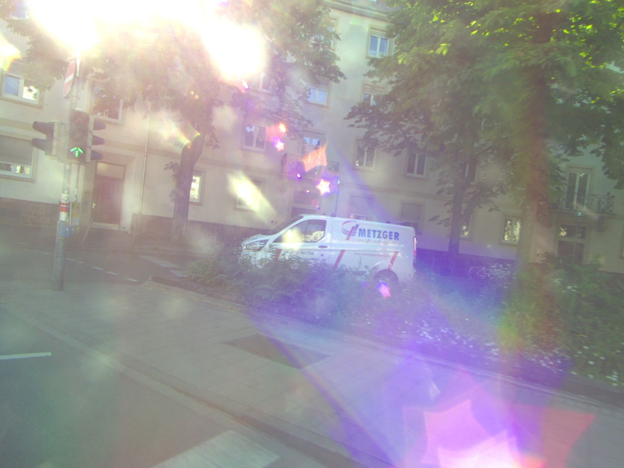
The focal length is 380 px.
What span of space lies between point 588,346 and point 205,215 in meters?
18.0

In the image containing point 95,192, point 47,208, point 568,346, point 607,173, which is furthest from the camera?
point 95,192

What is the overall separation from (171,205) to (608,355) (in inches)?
730

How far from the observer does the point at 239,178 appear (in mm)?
20354

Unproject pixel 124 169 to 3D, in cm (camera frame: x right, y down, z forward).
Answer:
(-894, -294, 1915)

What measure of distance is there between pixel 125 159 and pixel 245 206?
591cm

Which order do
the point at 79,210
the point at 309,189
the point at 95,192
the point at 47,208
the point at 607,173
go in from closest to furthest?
the point at 607,173 → the point at 79,210 → the point at 47,208 → the point at 95,192 → the point at 309,189

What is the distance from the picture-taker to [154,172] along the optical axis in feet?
62.4

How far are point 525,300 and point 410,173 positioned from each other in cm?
1650

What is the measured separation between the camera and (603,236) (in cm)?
2031

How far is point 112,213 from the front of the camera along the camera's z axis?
19103mm

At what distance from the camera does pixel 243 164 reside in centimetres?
2039

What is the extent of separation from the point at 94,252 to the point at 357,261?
9017mm

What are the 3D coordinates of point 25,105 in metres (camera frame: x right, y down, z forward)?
(-11.69, -5.06, 16.68)

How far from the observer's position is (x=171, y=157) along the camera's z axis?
19.3 m

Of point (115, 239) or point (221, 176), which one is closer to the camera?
point (115, 239)

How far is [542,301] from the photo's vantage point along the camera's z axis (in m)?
5.52

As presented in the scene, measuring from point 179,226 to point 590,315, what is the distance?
1455cm

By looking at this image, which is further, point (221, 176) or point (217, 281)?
point (221, 176)

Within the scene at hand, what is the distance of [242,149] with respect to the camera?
20325mm

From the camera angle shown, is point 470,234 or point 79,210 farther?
point 470,234

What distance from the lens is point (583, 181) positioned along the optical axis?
21198 mm

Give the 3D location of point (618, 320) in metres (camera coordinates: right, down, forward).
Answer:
(4.03, 1.10, 4.79)
